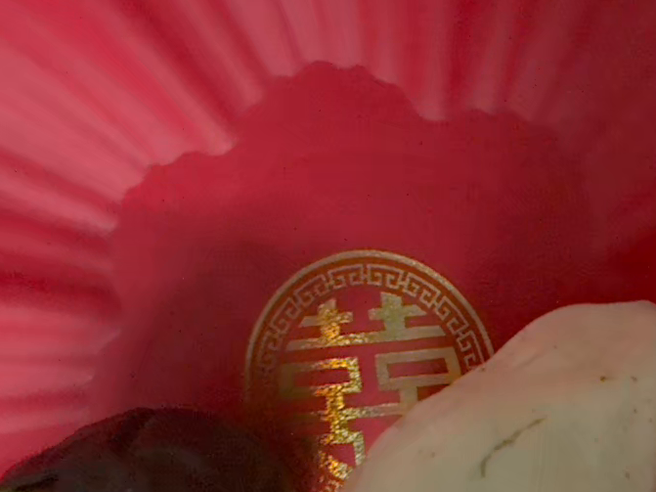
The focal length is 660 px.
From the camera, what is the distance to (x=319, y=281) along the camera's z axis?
159 millimetres

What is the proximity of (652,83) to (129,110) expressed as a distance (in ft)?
0.361

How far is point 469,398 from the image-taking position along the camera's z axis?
10.4 cm

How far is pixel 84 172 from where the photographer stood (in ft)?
0.561

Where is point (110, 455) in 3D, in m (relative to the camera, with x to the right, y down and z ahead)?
(-0.036, 0.035, 0.135)

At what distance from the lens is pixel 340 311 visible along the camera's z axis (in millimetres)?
157

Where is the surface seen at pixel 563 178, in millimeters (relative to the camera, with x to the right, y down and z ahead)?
(50, -14, 136)

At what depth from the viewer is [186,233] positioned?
0.558 ft

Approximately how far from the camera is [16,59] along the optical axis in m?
0.157

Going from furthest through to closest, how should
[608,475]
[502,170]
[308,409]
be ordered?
[308,409] → [502,170] → [608,475]

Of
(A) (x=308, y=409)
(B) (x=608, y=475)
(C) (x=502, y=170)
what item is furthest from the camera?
(A) (x=308, y=409)

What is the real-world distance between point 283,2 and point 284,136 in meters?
0.026

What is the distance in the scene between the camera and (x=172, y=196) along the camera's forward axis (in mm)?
170

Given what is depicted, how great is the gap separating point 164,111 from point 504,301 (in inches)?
3.26

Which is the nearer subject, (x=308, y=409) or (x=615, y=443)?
(x=615, y=443)

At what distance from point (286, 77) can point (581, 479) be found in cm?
10.4

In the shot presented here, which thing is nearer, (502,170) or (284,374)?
(502,170)

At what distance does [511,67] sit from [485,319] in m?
0.051

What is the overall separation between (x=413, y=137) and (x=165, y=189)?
0.190 feet

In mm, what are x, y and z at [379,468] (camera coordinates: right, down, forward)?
(8, 32, 104)

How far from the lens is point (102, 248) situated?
17.6cm

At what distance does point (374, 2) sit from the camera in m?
0.140

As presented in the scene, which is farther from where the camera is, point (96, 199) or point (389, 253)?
point (96, 199)
